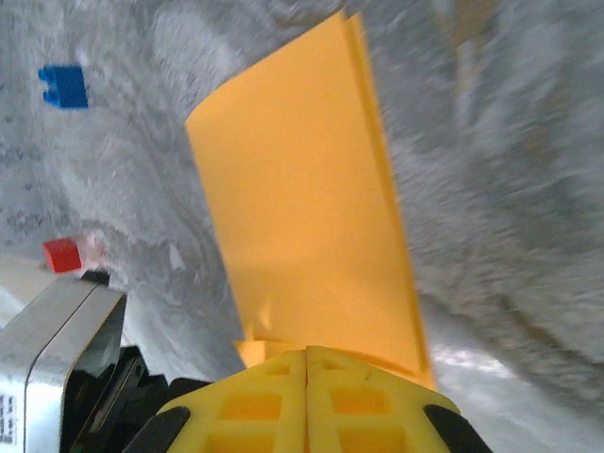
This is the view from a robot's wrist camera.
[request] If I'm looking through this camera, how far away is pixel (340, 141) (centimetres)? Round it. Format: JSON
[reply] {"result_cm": 11}
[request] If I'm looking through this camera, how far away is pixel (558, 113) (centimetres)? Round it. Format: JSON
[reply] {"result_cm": 7}
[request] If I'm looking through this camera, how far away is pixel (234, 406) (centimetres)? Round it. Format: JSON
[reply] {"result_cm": 7}
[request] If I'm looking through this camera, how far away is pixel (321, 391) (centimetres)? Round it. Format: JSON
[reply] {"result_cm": 7}
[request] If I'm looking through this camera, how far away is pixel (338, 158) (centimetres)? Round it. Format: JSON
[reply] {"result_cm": 11}
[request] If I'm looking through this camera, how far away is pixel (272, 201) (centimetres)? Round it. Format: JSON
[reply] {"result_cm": 14}
